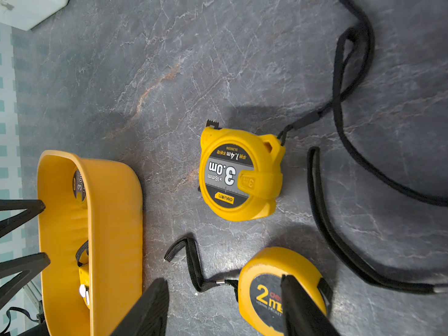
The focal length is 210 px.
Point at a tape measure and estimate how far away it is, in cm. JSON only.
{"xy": [240, 173], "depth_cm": 13.2}
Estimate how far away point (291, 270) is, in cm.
12.2
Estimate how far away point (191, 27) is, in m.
0.19
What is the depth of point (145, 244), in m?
0.25
